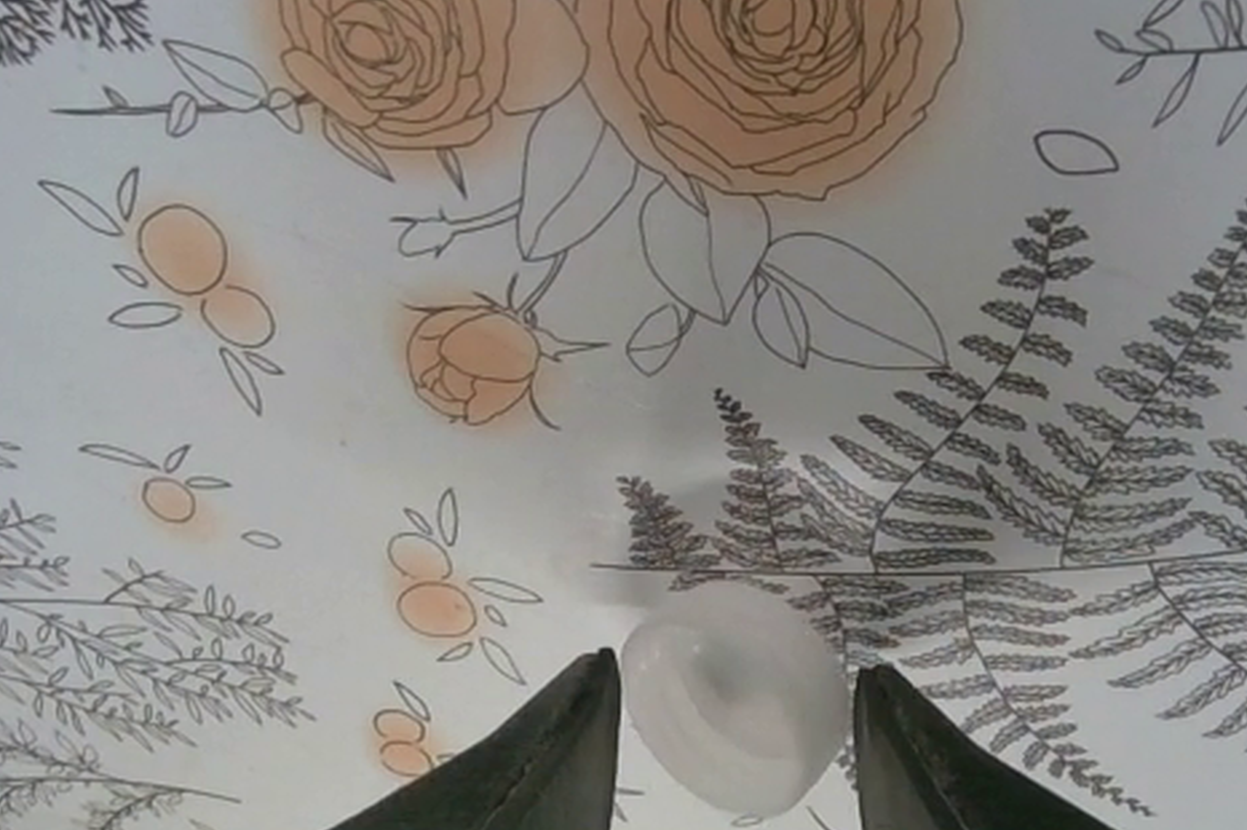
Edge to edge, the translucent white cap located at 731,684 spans 34 mm.
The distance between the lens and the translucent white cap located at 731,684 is 154 mm.
